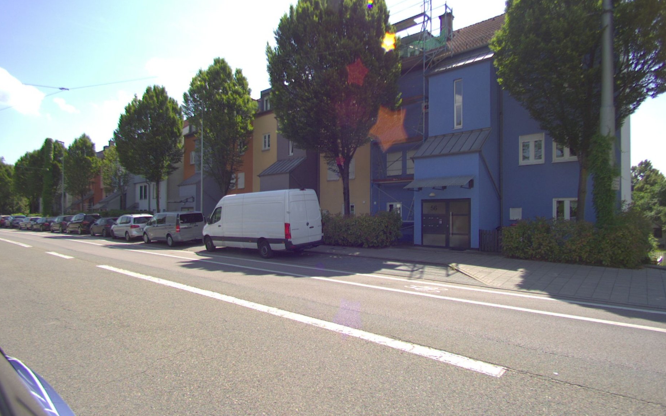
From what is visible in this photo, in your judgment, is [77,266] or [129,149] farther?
[129,149]

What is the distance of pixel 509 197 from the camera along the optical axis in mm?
16027

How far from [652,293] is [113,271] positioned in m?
12.5

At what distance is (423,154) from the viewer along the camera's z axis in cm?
1615

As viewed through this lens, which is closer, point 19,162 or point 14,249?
point 14,249

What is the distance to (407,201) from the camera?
19.3 metres

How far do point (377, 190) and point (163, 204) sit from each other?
25.7 meters

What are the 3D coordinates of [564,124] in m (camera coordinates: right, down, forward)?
(7.92, -2.77, 12.47)

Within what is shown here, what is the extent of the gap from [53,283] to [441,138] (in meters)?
15.1

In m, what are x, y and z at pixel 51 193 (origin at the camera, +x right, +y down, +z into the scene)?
(-38.73, -1.92, 48.91)

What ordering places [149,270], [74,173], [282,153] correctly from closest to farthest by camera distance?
[149,270], [282,153], [74,173]

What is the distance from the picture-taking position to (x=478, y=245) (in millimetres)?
14423

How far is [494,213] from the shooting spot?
15.8m

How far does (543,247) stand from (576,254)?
3.43ft

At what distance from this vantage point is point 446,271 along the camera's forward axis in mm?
10753

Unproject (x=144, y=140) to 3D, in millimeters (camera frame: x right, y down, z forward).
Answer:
(-16171, -5618, 30657)

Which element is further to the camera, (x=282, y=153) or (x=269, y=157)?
(x=269, y=157)

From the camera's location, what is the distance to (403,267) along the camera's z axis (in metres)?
11.5

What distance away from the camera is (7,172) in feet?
194

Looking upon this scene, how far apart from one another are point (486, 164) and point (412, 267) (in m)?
6.15

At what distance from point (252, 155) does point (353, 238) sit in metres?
14.9

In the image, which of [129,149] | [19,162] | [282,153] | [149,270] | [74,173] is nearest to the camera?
[149,270]

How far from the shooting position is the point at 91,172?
4351 cm
